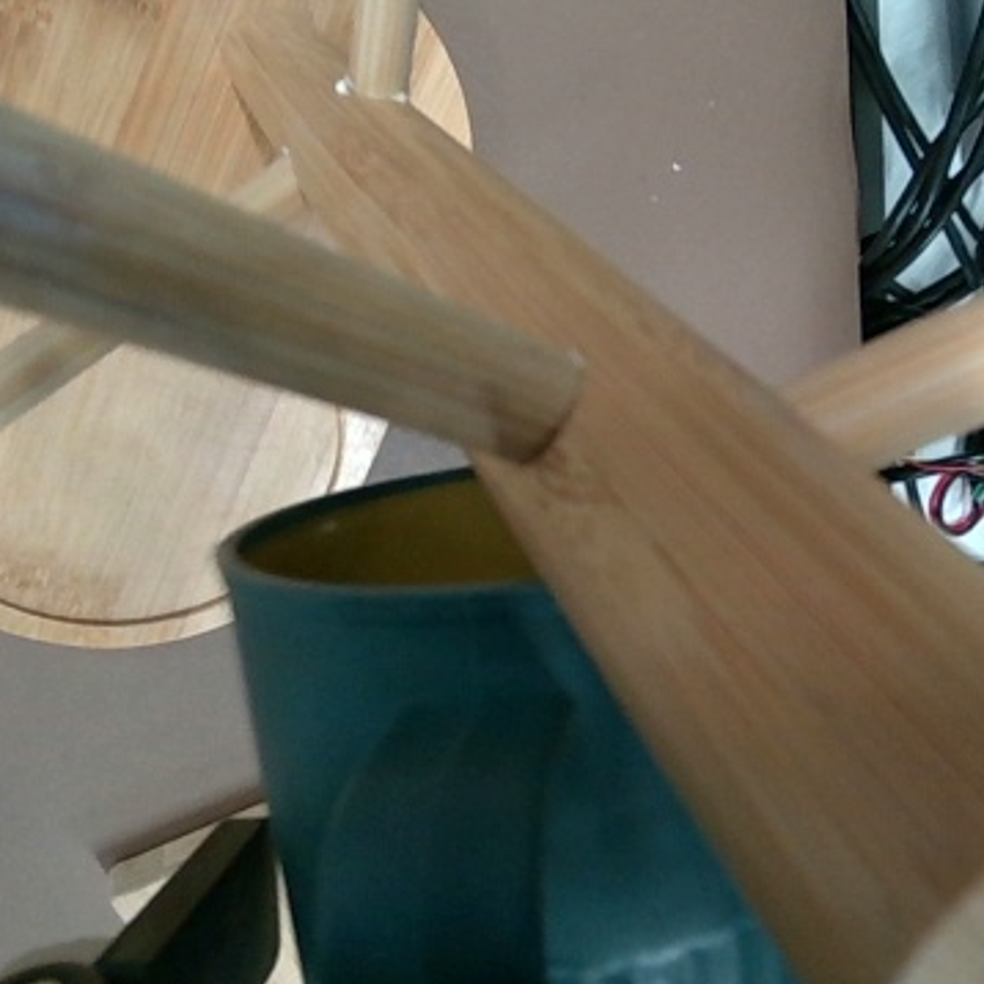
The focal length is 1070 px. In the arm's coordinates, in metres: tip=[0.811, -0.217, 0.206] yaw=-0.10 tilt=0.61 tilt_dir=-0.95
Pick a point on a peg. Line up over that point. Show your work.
Peg: at (108, 218)
Going straight down, the gripper lands at: (317, 382)
Gap right in the picture ≈ -0.037 m
Gap up in the picture ≈ 0.121 m
Picture right, in the arm's axes = (cos(yaw), sin(yaw)) = (cos(-0.10), sin(-0.10)) = (0.995, -0.100)
Picture up, in the arm's axes = (-sin(yaw), cos(yaw)) = (0.100, 0.995)
Move = gap right × picture right + gap up × picture up = -0.037 × (0.995, -0.100) + 0.121 × (0.100, 0.995) = (-0.025, 0.124) m
Target = tip + move = (0.811, -0.217) + (-0.025, 0.124) = (0.786, -0.093) m
Length of the move = √((-0.025)² + 0.124²) = 0.126 m
Lined up already (within 0.02 m)? 0.126 ≥ 0.02, so no
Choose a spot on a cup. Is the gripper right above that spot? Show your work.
Cup: at (441, 864)
Going straight down, the gripper lands at: (317, 382)
Gap right in the picture ≈ -0.025 m (as if seen from straight overhead; perspective puts the point's pixel right of the landing spot)
Gap up in the picture ≈ 0.063 m (as if seen from straight overhead; perspective puts the point's pixel below the landing spot)
Picture right, in the arm's axes = (cos(yaw), sin(yaw)) = (cos(-0.10), sin(-0.10)) = (0.995, -0.100)
Picture up, in the arm's axes = (-sin(yaw), cos(yaw)) = (0.100, 0.995)
Move = gap right × picture right + gap up × picture up = -0.025 × (0.995, -0.100) + 0.063 × (0.100, 0.995) = (-0.019, 0.065) m
Target = tip + move = (0.811, -0.217) + (-0.019, 0.065) = (0.792, -0.152) m
Length of the move = √((-0.019)² + 0.065²) = 0.068 m
Lined up (within 0.02 m)? 0.068 ≥ 0.02, so no
